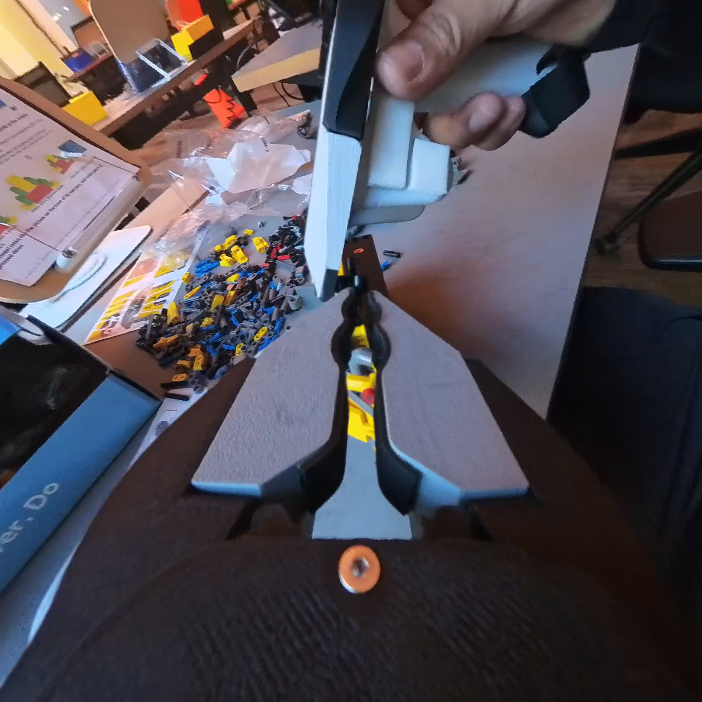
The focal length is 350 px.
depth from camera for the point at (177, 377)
The camera is 32.8 centimetres from the point at (177, 377).
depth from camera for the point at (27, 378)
The camera is 33.7 centimetres from the point at (27, 378).
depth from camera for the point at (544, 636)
The camera is 4.6 centimetres from the point at (544, 636).
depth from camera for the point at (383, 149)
The camera is 13.2 centimetres from the point at (383, 149).
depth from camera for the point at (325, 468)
The camera is 7.3 centimetres from the point at (325, 468).
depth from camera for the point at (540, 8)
The camera is 12.5 centimetres from the point at (540, 8).
